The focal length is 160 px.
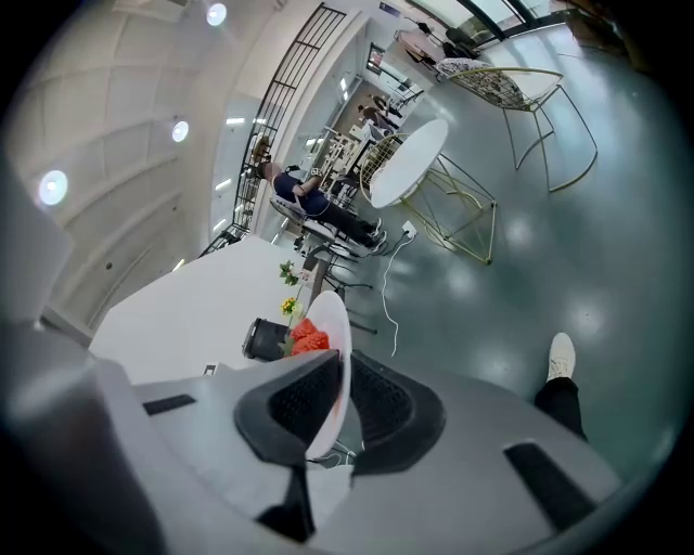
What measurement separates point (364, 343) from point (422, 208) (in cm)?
141.9

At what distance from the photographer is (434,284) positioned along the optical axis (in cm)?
105.4

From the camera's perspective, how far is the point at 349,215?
1.776m

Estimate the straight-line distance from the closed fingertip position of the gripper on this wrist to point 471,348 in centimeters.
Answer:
90.5

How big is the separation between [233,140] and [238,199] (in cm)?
213.9

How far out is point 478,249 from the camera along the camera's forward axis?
81.8 centimetres

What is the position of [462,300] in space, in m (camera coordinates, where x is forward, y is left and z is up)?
(0.820, -0.662, -0.157)

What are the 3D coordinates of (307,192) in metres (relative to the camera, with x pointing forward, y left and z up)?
(1.496, 0.388, 0.799)

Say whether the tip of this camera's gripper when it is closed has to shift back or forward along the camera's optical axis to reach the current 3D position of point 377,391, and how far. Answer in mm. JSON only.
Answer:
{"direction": "back", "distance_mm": 31}

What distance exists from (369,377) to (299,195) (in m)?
1.678

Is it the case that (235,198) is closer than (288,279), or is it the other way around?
(288,279)

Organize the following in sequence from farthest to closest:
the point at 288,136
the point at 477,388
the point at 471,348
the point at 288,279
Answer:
1. the point at 288,136
2. the point at 288,279
3. the point at 471,348
4. the point at 477,388

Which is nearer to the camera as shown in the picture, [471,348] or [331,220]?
[471,348]

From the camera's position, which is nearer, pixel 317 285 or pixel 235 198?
pixel 317 285

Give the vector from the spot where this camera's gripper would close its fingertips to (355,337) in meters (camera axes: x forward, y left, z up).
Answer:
(1.588, -0.096, -0.639)

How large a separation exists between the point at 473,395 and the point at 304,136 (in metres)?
6.346

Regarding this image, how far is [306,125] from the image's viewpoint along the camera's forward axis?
12.693 ft

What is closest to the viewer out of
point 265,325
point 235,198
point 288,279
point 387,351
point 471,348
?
point 471,348

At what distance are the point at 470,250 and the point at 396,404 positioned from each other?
1111 mm

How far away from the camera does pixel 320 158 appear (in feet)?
14.499

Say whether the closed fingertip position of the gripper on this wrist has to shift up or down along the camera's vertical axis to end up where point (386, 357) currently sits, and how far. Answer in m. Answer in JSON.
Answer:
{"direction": "down", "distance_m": 0.606}

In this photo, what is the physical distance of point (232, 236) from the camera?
5.311 metres

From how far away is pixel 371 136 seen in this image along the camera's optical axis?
1773 mm

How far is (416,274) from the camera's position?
1.239 metres

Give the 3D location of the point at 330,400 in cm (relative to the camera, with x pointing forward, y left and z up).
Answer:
(9.1, 1.1, -8.3)

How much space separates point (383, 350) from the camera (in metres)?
1.254

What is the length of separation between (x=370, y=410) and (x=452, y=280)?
3.523 feet
